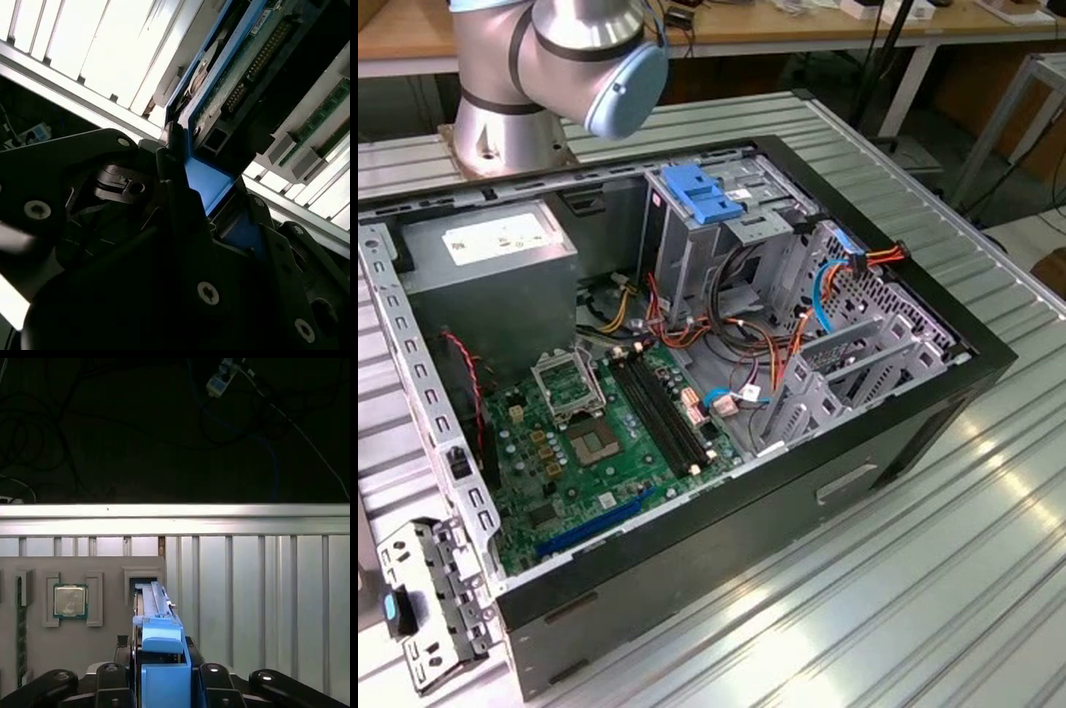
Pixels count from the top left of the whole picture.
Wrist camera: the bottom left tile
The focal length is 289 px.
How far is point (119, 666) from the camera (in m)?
0.11
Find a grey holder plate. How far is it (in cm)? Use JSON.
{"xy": [112, 639], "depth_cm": 32.5}
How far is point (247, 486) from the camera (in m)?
1.20
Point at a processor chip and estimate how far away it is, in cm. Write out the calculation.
Location: (68, 600)
Edges: (70, 584), (70, 618)
Size in the image = 618 - 584 = 34 px
True size: about 3.7 cm
Depth = focal length * true size / size in the image = 289 * 3.7 / 34 = 31.4 cm
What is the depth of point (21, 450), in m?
1.15
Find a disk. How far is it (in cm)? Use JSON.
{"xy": [153, 609], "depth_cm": 17.9}
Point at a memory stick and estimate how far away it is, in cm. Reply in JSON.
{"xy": [20, 628], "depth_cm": 30.4}
